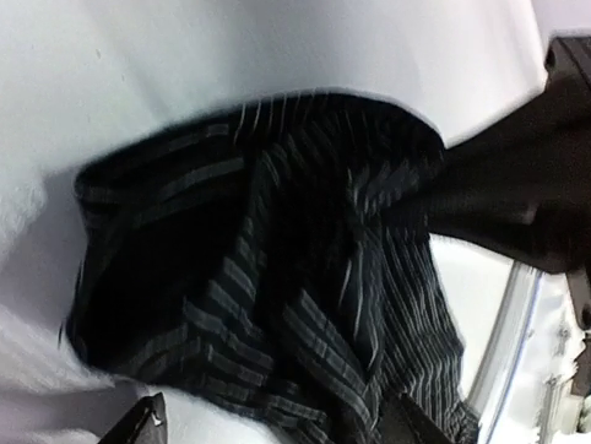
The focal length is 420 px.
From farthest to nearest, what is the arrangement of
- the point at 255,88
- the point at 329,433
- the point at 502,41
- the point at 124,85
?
the point at 502,41 > the point at 329,433 > the point at 255,88 > the point at 124,85

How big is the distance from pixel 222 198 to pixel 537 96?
104 millimetres

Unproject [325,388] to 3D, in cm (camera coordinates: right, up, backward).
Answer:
(0.9, -5.0, -11.9)

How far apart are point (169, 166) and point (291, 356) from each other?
0.06 metres

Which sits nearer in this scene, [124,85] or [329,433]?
[124,85]

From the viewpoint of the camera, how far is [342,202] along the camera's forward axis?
11.7 centimetres

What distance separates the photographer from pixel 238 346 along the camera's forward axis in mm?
101

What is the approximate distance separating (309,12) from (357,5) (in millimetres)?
34

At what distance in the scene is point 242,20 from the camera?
111mm

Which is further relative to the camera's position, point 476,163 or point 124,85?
point 476,163

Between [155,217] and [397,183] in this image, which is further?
[397,183]

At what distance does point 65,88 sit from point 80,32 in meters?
0.01

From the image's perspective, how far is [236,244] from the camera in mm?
99

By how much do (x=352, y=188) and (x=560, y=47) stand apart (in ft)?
0.32

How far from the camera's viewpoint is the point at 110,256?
84mm

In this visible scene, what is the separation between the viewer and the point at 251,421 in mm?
121

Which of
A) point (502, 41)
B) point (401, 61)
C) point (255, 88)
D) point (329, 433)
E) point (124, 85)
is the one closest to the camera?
point (124, 85)

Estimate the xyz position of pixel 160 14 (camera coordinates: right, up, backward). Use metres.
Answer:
(-0.033, 0.051, -0.091)

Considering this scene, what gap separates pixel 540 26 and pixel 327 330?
0.69 meters

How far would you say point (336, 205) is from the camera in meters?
0.12

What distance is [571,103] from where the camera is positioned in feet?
0.36

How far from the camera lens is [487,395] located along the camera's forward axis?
316 millimetres

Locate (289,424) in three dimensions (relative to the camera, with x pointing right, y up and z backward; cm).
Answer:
(-0.1, -6.8, -12.8)
